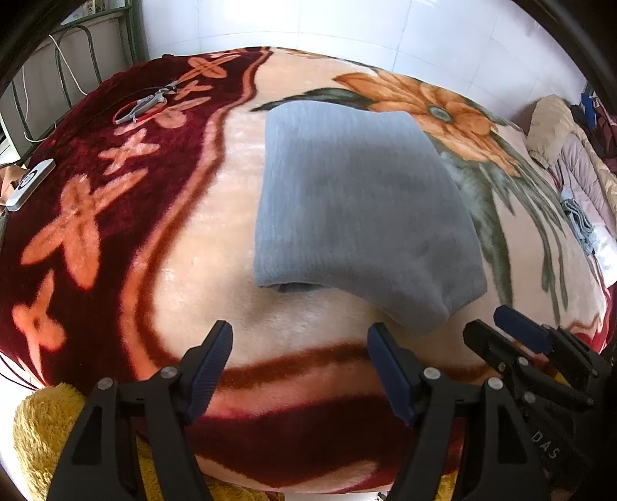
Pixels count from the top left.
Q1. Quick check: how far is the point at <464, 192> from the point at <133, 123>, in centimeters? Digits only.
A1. 49.4

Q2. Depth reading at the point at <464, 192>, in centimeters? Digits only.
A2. 22.1

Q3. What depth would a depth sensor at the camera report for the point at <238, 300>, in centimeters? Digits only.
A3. 14.3

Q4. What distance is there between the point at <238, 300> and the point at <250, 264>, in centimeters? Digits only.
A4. 2.6

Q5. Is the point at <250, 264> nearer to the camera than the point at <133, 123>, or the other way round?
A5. point at <250, 264>

